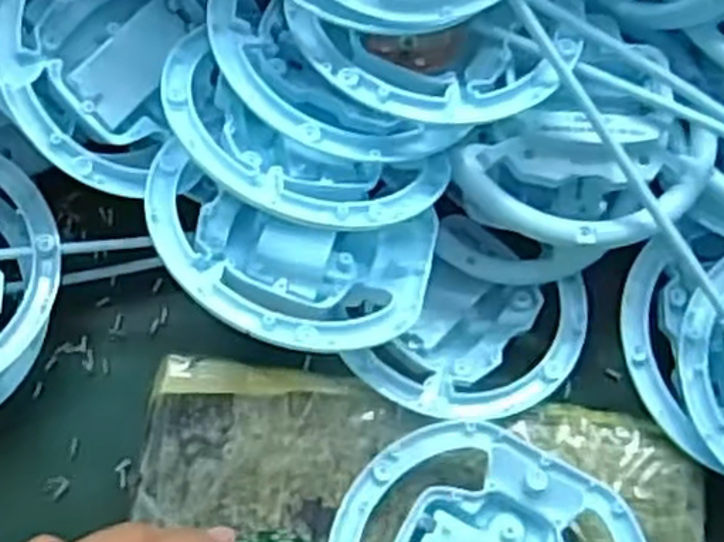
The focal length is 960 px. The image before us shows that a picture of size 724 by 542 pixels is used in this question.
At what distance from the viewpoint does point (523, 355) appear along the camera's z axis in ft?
1.272

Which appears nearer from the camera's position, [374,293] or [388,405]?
[374,293]

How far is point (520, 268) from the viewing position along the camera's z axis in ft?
1.273

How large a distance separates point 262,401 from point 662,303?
160 mm

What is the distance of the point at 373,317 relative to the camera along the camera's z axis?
319 millimetres

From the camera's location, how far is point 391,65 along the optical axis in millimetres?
325

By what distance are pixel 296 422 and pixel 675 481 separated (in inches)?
5.52

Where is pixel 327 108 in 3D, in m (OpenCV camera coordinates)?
(-0.012, -0.058, 0.337)

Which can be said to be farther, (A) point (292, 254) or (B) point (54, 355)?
(B) point (54, 355)

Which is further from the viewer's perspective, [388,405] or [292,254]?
[388,405]

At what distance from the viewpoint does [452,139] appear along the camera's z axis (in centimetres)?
33.6

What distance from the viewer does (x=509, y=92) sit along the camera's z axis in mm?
326

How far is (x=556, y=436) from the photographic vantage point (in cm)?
36.8

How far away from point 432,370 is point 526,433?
0.041 metres

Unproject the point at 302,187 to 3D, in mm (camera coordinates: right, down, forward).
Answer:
(-20, -28, 323)

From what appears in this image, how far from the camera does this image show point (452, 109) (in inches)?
12.49

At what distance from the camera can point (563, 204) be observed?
372 mm

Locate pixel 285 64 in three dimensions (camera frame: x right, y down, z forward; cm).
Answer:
(-2.7, -7.4, 33.7)

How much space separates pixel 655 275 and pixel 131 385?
0.686ft

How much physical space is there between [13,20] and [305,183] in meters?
0.113

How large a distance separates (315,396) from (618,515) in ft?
0.368
